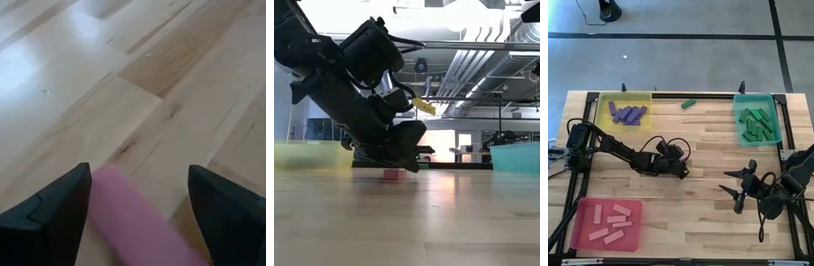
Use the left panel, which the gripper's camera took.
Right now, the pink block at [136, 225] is 22 millimeters from the gripper tips.
